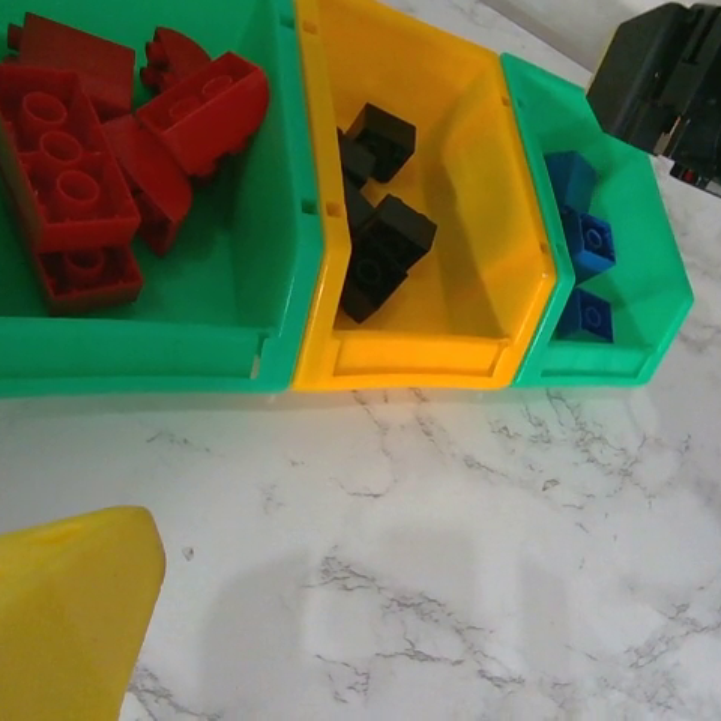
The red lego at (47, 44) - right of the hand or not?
No
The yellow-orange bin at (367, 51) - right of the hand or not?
No
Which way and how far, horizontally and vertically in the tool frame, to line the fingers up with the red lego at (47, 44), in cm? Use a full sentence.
The in-plane displacement from the gripper axis to the red lego at (47, 44) amounts to 16.1 cm left and 6.7 cm up.
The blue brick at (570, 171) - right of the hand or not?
Yes
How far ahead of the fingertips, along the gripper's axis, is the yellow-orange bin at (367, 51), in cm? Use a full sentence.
The axial distance from the jaws to the yellow-orange bin at (367, 51) is 26.2 cm.
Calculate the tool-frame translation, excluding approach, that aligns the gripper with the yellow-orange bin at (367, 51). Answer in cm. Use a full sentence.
In the gripper's frame, pointing the fingers straight at the yellow-orange bin at (367, 51) calls for a shift of 4.7 cm left and 6.2 cm up.
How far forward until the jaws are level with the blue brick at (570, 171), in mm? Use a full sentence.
The along-axis distance from the fingertips to the blue brick at (570, 171) works out to 318 mm.
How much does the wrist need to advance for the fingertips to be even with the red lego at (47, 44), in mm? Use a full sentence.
Projected onto the approach axis, the distance from the fingertips to the red lego at (47, 44) comes to 186 mm.
